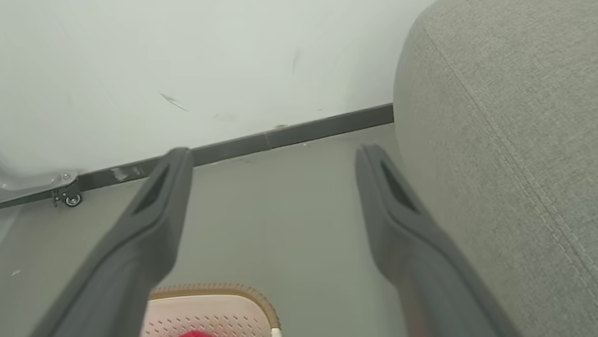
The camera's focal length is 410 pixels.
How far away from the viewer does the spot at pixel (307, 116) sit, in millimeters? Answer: Roughly 877 mm.
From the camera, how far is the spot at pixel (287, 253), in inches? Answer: I'd estimate 27.9 in.
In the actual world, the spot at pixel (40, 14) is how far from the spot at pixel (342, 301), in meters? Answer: I get 0.722 m.
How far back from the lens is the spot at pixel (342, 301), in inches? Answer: The spot at pixel (342, 301) sits about 24.6 in away.
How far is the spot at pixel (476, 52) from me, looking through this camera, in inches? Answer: Roughly 14.4 in from the viewpoint.
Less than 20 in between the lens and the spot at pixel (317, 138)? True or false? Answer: false
